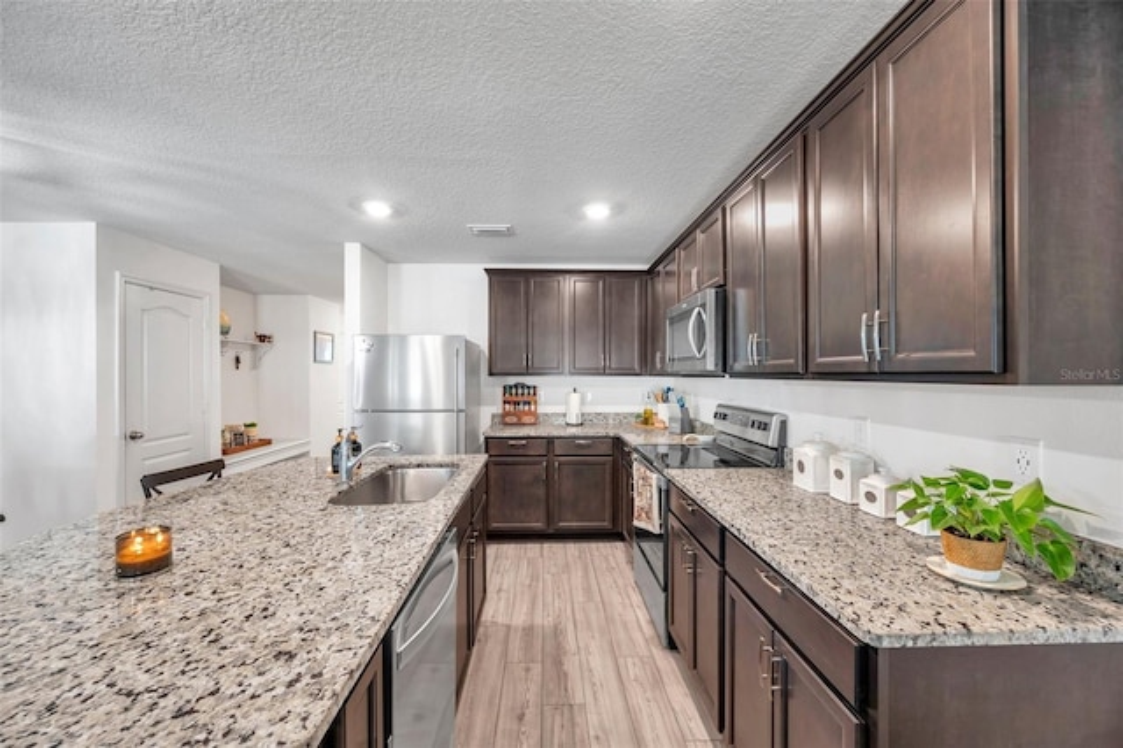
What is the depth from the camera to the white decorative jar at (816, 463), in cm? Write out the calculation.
Edge pixels: (813, 439), (813, 492)
True size across the line of sight: about 22.0 cm
Size in pixels = 492 - 439 = 53 px
Focal length: about 440 px
Depth = focal length * true size / size in pixels = 440 * 22.0 / 53 = 182.6 cm
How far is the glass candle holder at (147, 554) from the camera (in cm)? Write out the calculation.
Edge pixels: (114, 551), (173, 551)
True size across the line of sight: about 14.1 cm
Size in pixels = 173 - 114 = 59 px
Depth = focal length * true size / size in pixels = 440 * 14.1 / 59 = 105.2 cm
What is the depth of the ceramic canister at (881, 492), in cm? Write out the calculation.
Edge pixels: (883, 470), (883, 519)
True size across the line of sight: about 16.2 cm
Size in pixels = 519 - 470 = 49 px
Depth = focal length * true size / size in pixels = 440 * 16.2 / 49 = 145.5 cm
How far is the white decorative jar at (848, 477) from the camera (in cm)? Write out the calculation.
Edge pixels: (851, 451), (851, 504)
True size across the line of sight: about 19.8 cm
Size in pixels = 504 - 451 = 53 px
Depth = focal length * true size / size in pixels = 440 * 19.8 / 53 = 164.4 cm
